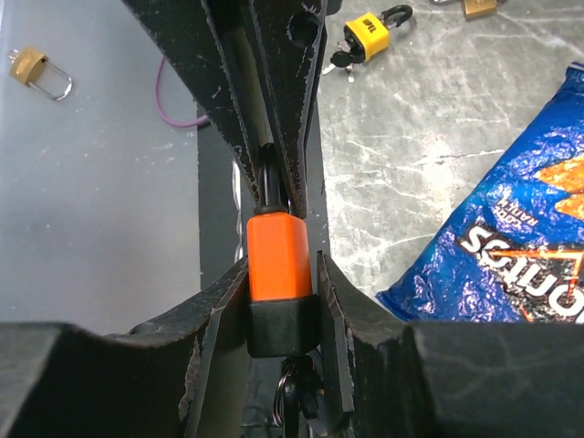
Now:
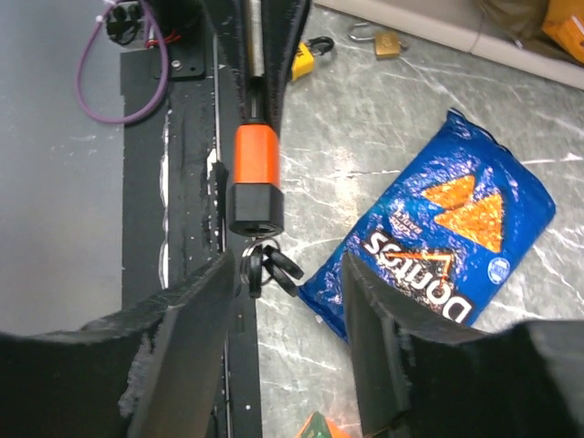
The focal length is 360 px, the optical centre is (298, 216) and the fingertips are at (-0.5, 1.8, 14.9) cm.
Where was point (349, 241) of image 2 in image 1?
[442, 238]
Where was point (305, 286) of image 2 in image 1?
[389, 291]
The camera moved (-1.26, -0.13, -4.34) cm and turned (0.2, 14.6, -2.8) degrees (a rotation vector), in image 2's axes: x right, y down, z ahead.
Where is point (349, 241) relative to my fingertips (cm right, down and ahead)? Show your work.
Match in image 1: (442, 238)
Lens distortion: small
Without the rotation = (442, 238) rotated by (-0.2, -14.6, 2.8) degrees = (342, 242)
Parallax in x = 342 - 349 = -7 px, too small to triangulate
Depth by eye ≈ 40.6 cm
Right of the camera = (x - centre x) · depth / focal length = (349 - 298) · 40.6 / 360 = 5.8 cm
Down from the camera = (y - centre y) · depth / focal length = (241 - 216) · 40.6 / 360 = 2.8 cm
From the fingertips = (right, down, depth) - fingertips = (5.8, 2.8, 40.6) - (-0.5, 1.8, 14.9) = (6.3, 1.0, 25.7) cm
Would the fingertips close on that exact spot? no
